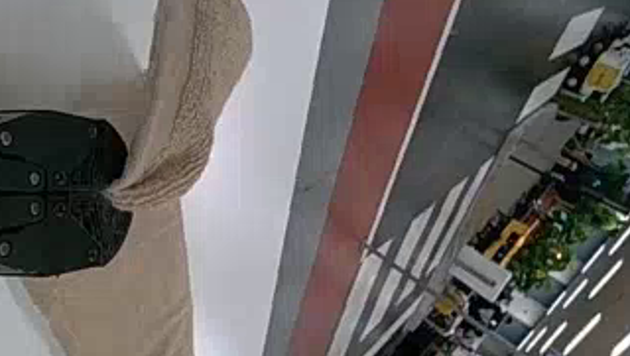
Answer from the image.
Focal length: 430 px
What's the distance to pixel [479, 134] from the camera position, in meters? Roughly 4.747 meters.
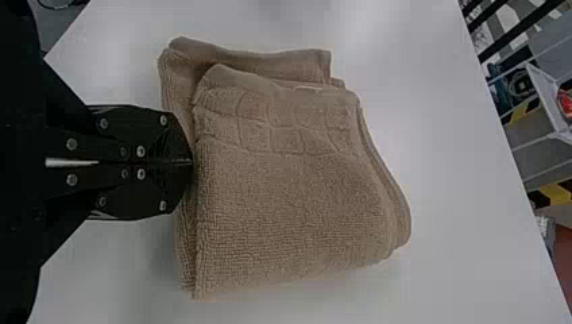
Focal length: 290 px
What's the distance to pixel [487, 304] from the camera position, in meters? Roughly 0.304 meters.
